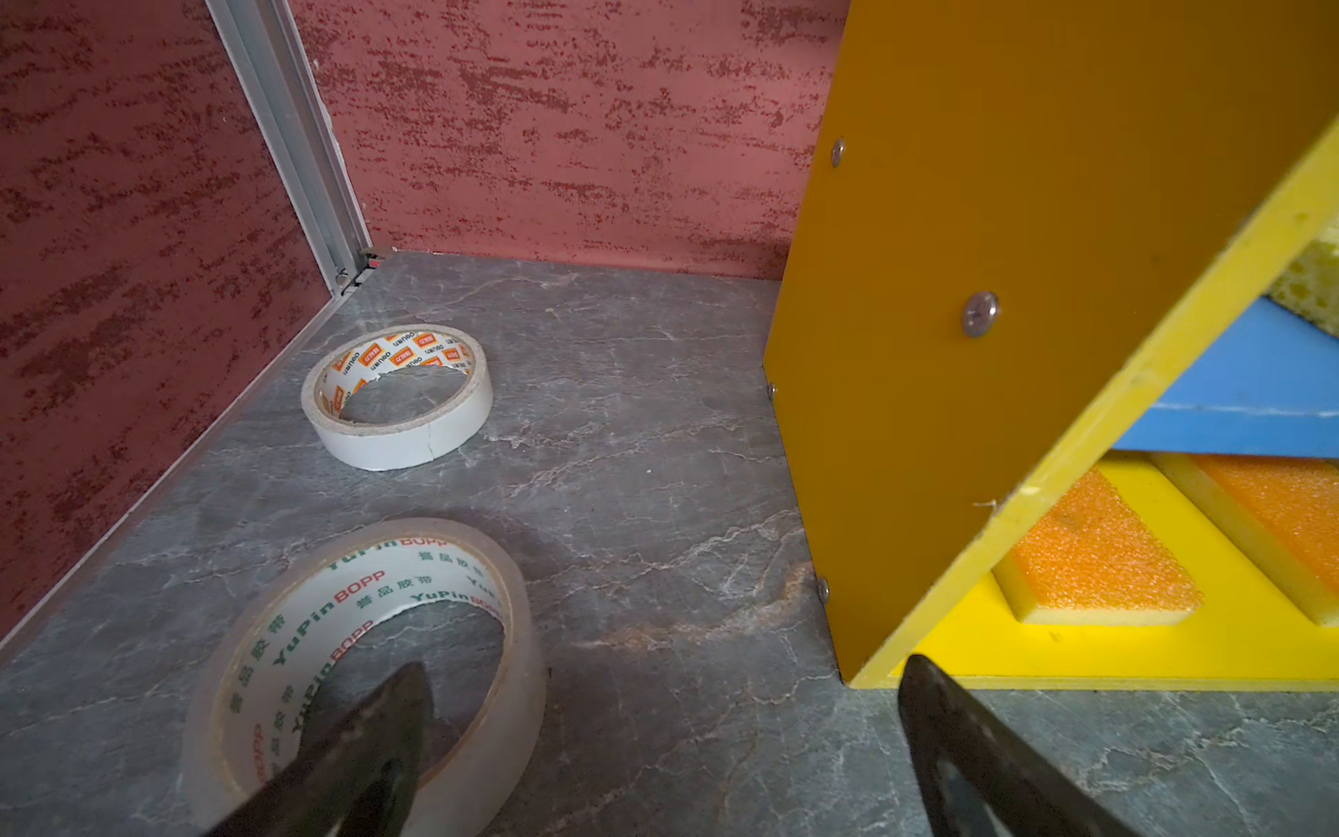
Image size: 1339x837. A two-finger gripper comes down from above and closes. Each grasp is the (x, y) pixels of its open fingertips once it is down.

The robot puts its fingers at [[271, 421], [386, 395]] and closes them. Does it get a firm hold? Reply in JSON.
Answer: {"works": true}

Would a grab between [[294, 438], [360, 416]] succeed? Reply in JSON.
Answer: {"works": true}

